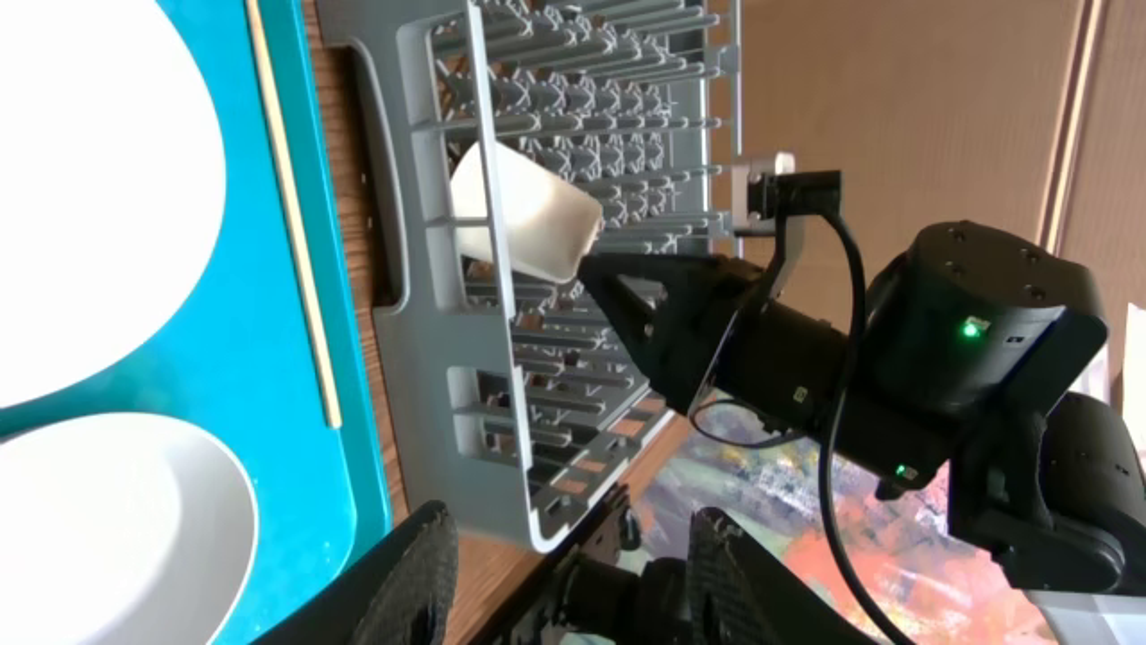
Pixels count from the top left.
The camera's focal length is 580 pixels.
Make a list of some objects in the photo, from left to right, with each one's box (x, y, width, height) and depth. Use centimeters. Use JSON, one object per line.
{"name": "white plate", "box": [0, 414, 258, 231], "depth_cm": 24.8}
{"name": "blue tray", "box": [0, 0, 390, 643], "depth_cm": 29.1}
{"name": "white plate", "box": [0, 0, 226, 408], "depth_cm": 23.4}
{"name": "gray dish rack", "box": [319, 0, 421, 552], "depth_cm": 33.7}
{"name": "white cup", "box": [451, 143, 152, 140], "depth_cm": 35.1}

